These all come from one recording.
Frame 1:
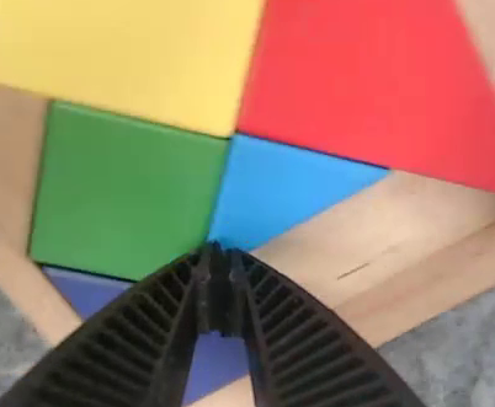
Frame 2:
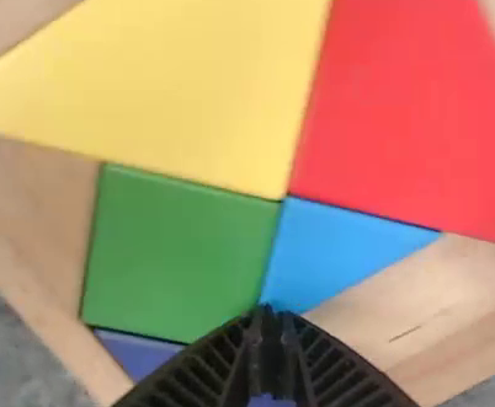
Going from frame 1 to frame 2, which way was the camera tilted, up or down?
up

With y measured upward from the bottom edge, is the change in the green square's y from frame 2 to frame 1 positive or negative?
positive

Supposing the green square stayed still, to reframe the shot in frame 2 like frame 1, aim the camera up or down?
down

